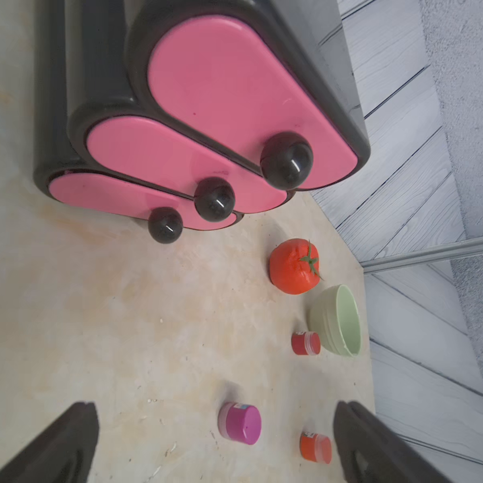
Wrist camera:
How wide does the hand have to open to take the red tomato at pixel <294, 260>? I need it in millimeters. Around 72 mm across.
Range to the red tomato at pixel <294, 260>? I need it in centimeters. 37.3 cm from the camera.
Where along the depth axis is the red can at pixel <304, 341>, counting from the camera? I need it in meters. Roughly 0.412 m.
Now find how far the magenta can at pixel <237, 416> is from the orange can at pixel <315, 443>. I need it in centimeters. Roughly 17.6 cm in a straight line.
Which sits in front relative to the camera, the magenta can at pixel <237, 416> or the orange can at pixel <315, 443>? Going with the magenta can.
